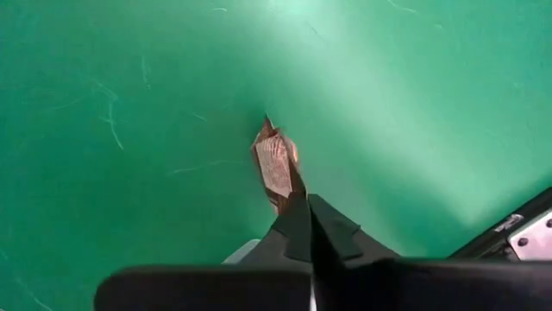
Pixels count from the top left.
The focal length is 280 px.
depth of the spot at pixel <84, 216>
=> Maybe 246 mm.
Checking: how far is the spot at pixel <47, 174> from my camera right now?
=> It's roughly 228 mm from the lens.
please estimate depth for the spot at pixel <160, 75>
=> It's 208 mm away.
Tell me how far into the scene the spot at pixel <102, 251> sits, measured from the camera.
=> 262 mm.
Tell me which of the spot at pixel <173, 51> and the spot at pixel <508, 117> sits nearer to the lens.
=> That would be the spot at pixel <173, 51>.
